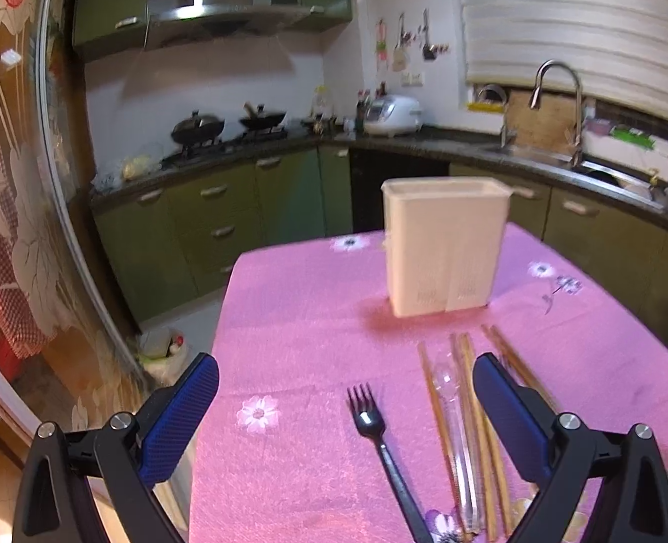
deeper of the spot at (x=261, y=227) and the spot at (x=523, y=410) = spot at (x=261, y=227)
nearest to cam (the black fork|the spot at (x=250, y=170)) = black fork
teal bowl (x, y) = not in frame
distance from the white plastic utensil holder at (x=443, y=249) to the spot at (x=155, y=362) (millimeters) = 1161
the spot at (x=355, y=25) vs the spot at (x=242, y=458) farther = spot at (x=355, y=25)
